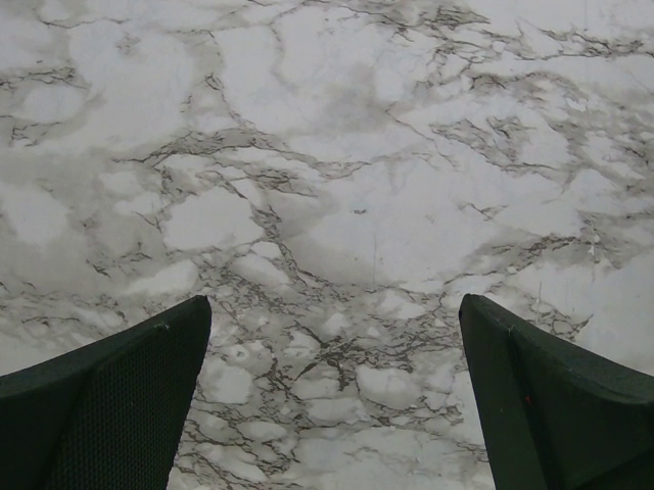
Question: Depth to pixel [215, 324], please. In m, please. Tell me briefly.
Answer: From the lens, pixel [215, 324] is about 0.264 m away.

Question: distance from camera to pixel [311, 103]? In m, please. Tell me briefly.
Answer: The z-distance from the camera to pixel [311, 103] is 0.298 m.

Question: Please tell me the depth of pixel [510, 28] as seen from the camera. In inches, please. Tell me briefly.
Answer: The z-distance from the camera to pixel [510, 28] is 12.6 in.

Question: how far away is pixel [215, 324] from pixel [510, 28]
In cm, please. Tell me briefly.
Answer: The 3D distance between pixel [510, 28] and pixel [215, 324] comes to 29.5 cm.

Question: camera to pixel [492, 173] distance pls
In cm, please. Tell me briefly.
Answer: Pixel [492, 173] sits 29.4 cm from the camera.

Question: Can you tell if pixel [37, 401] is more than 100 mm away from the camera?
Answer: No.

